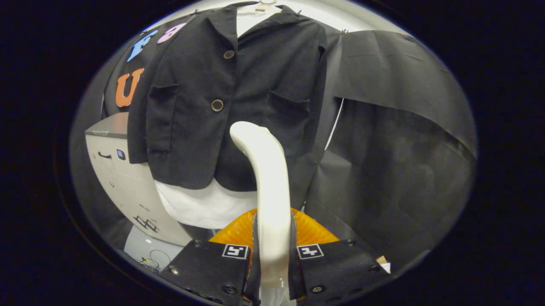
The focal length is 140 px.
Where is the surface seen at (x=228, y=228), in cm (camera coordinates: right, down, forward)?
(-3.7, 6.7, 8.8)

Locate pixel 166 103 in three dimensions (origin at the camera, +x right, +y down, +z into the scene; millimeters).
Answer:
(-210, -114, 177)

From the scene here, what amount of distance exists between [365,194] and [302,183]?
0.477 metres

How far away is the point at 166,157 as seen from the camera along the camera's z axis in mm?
216

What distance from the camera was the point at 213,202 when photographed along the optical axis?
0.287 meters

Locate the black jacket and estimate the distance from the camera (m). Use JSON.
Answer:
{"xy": [221, 106], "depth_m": 0.222}

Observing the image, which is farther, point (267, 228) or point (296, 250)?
point (267, 228)

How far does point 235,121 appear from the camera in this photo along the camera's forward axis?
0.249 metres

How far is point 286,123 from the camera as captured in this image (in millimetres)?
292

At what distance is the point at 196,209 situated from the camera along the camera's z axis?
0.918 feet

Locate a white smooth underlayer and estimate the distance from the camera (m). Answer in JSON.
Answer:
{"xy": [205, 206], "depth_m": 0.284}

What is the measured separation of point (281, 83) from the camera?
0.820ft

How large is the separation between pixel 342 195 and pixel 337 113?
63.5 centimetres

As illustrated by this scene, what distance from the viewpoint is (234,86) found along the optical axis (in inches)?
8.66

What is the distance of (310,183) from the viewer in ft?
3.401

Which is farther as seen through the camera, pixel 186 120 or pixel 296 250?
pixel 186 120

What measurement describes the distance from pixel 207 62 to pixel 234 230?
30.2 cm

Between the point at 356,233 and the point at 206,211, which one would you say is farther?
the point at 356,233

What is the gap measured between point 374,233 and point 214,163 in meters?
0.912
